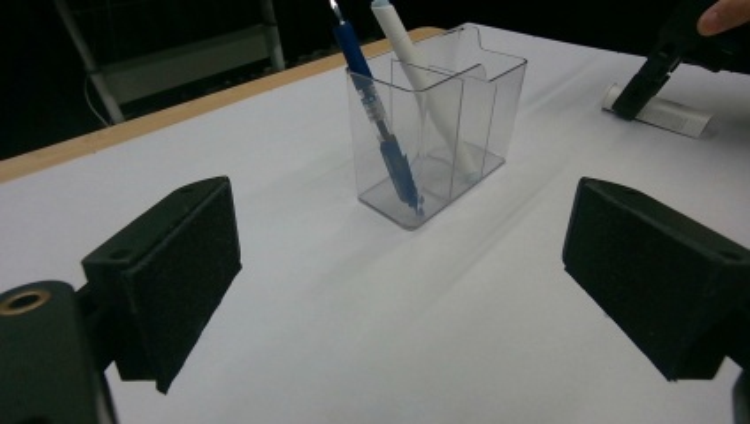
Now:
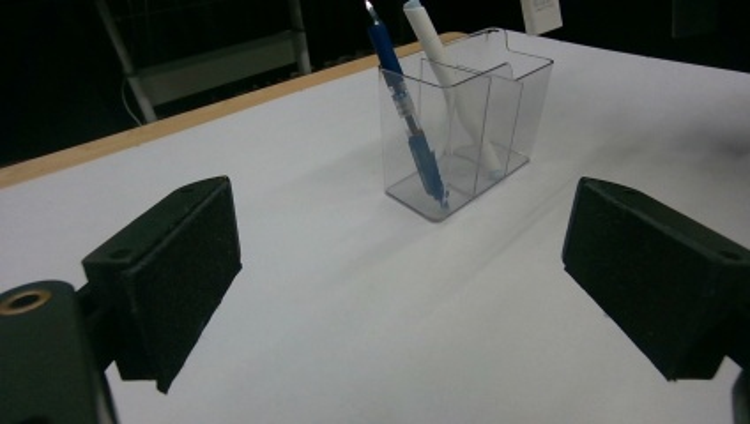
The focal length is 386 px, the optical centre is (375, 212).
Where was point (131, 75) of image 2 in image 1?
[94, 72]
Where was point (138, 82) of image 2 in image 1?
[102, 79]
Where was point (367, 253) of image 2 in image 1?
[339, 265]
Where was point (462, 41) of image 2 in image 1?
[434, 40]
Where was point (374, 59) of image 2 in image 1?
[343, 58]
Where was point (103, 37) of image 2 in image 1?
[61, 32]
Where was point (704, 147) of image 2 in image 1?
[676, 144]
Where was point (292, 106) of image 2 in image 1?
[261, 107]
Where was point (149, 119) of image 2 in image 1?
[116, 119]
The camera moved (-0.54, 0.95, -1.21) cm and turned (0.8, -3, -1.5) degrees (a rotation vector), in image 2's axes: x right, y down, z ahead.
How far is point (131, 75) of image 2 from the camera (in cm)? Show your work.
In image 1: (94, 72)
Lens distortion: small
With the camera's turn undone = (94, 72) rotated by (-0.8, 3, 1.5) degrees = (129, 76)
Disparity in x = 129 - 131 = -2 px, too small to triangulate
Depth ~ 145.4 cm
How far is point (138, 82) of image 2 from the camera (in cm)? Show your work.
In image 1: (102, 79)
Lens distortion: small
With the camera's turn undone = (102, 79) rotated by (-0.8, 3, 1.5) degrees = (136, 83)
Disparity in x = 136 - 138 = -2 px, too small to triangulate
Depth ~ 149.9 cm
